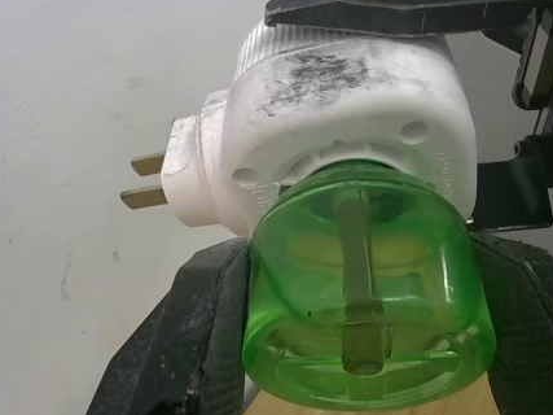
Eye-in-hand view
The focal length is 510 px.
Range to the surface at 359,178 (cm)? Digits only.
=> 8.1
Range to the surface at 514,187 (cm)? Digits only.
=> 13.0
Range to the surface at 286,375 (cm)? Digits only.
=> 8.4
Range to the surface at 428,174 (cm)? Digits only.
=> 9.4
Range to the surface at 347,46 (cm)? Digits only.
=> 9.4
